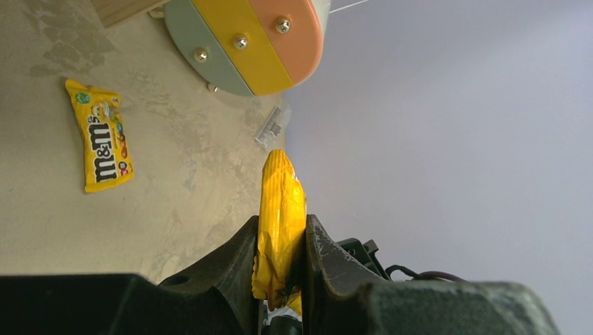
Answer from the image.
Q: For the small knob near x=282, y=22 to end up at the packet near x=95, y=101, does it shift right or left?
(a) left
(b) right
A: (a) left
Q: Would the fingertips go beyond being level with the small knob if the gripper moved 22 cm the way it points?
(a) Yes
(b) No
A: (b) No
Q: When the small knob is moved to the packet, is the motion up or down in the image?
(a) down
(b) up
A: (a) down
